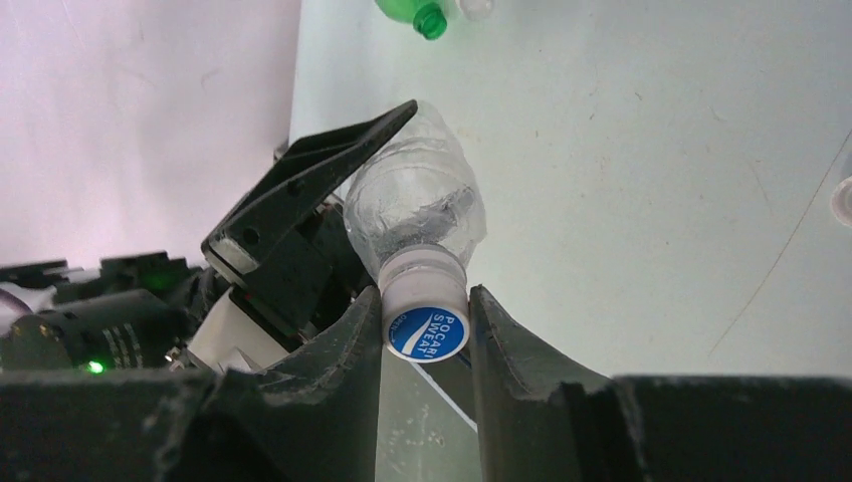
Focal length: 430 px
- In the OpenGL convention, where the camera looks down the negative z axis, which object has a z value nearer to zero, the green bottle @ (430, 29) or the white cap @ (421, 275)?
= the white cap
- If the photo were a map with north at the top, would the green bottle @ (430, 29) be south of the white cap @ (421, 275)?
= no
- Taking the top-left corner as the origin, which would have the minimum y pixel coordinate, the blue cap @ (427, 331) or the green bottle @ (430, 29)?
= the green bottle
- If the rule is 'grab the green bottle @ (430, 29) unless it is closer to the camera than the white cap @ (421, 275)', should the green bottle @ (430, 29) be grabbed?
= yes
